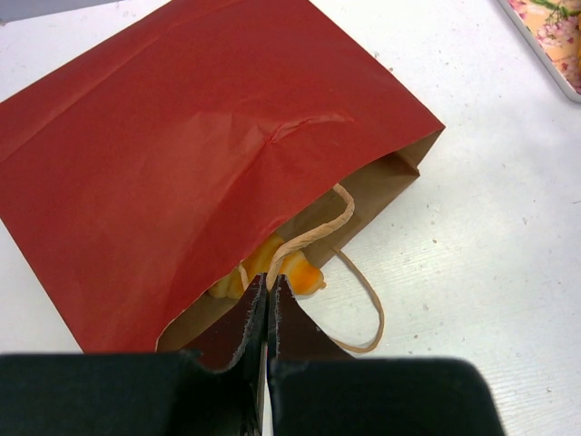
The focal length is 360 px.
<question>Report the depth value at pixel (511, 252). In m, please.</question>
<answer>0.356 meters</answer>
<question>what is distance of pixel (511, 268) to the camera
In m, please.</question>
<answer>0.350 meters</answer>
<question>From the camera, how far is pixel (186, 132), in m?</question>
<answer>0.247 meters</answer>
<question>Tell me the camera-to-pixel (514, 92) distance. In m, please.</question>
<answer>0.419 meters</answer>
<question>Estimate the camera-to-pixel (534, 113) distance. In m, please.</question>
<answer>0.409 meters</answer>
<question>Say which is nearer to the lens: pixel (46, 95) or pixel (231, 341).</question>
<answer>pixel (231, 341)</answer>
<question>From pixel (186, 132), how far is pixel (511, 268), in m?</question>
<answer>0.328 meters</answer>
